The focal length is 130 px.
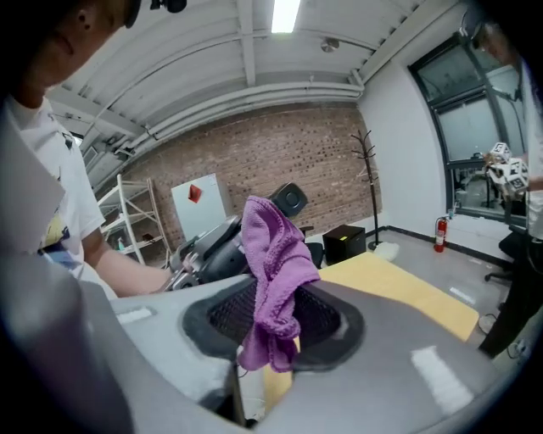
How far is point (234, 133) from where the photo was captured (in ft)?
5.585

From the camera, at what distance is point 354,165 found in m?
1.922

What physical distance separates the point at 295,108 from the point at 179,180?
2212 mm

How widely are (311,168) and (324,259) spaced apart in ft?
4.581

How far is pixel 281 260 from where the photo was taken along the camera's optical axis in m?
0.098

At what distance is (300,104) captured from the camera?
5.602 ft

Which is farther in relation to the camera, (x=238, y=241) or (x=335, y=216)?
(x=335, y=216)

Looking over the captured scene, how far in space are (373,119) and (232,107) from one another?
2.371 meters

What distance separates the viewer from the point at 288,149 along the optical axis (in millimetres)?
1808

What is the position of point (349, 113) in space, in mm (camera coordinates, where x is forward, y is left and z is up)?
(1773, -1372, 1902)

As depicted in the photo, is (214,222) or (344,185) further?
(344,185)

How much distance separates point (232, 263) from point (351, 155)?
2487 mm

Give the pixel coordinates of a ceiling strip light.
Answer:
(284, 13)

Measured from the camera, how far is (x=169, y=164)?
5.458 ft

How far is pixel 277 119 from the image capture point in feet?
5.649

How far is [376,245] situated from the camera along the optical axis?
170.7cm

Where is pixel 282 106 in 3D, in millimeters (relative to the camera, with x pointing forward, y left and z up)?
(1695, -135, 1786)

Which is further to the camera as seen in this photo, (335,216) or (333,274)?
(335,216)
